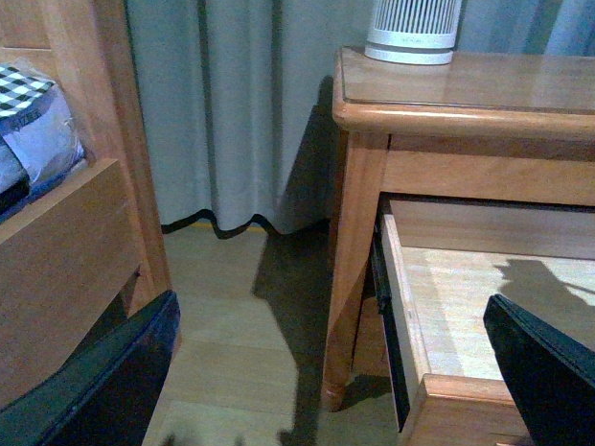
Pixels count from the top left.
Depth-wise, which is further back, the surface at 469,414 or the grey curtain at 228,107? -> the grey curtain at 228,107
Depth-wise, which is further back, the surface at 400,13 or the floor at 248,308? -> the floor at 248,308
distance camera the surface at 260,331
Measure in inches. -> 29.0 in
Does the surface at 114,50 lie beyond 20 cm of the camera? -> yes
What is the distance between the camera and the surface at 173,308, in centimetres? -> 9.8 cm
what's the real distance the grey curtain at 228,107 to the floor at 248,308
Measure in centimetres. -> 42.4 cm
